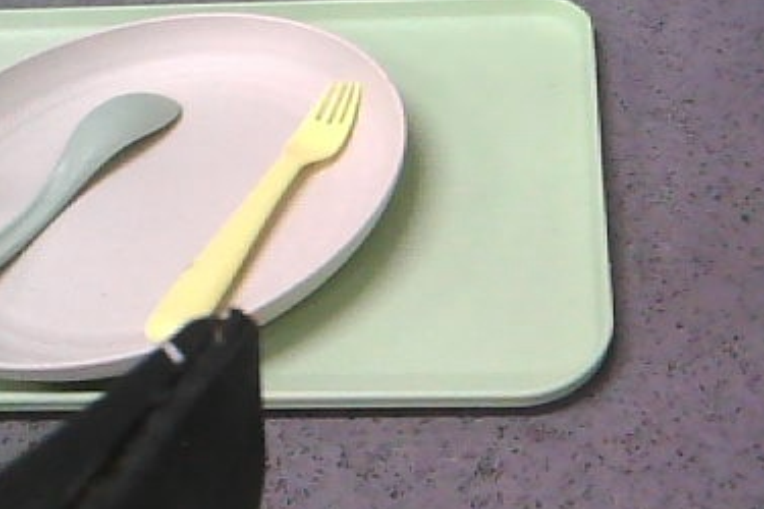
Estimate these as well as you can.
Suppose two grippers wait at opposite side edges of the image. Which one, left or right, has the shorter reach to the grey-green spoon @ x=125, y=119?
left

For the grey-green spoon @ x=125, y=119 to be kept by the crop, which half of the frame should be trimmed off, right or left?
right

